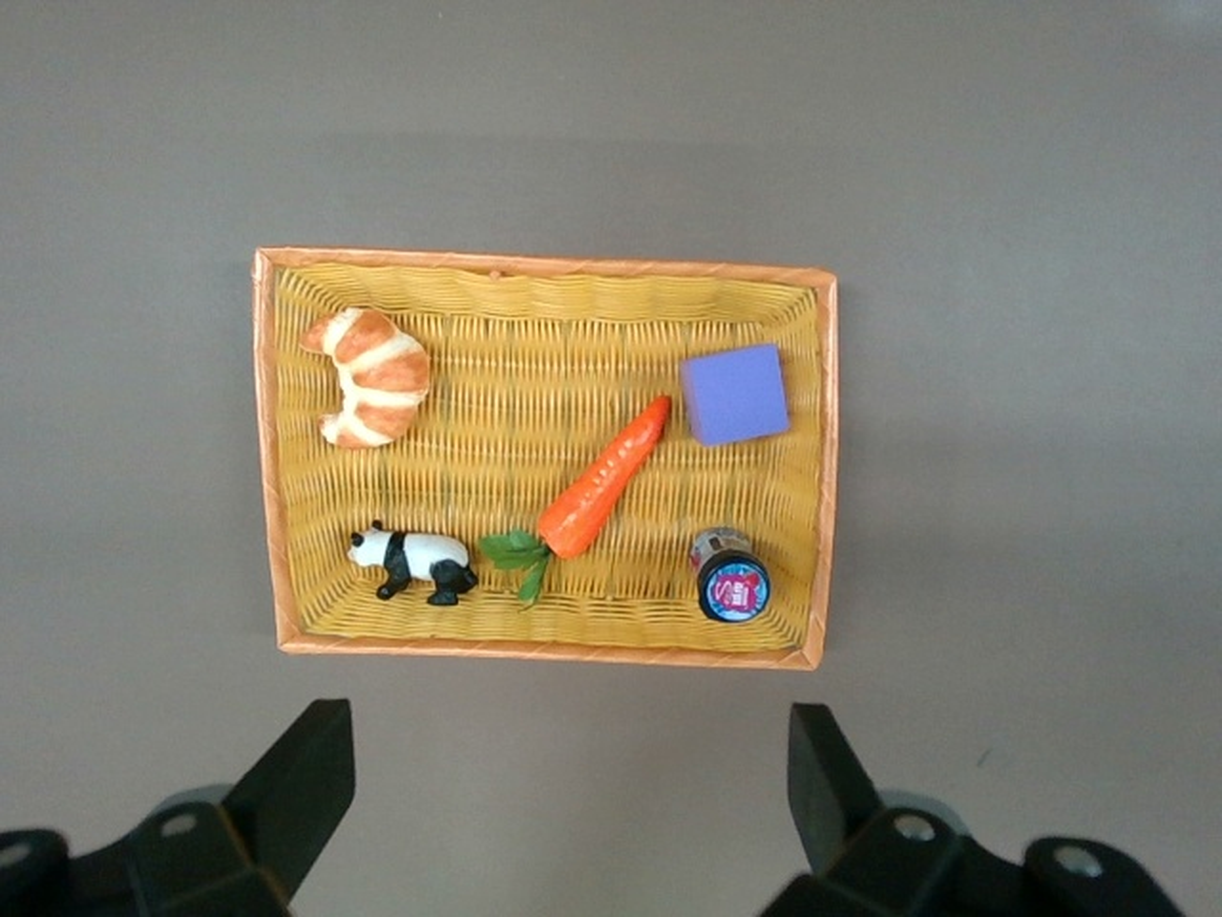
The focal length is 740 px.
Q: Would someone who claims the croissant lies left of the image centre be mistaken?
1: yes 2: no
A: 2
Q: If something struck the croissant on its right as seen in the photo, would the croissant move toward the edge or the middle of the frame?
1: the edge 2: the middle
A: 1
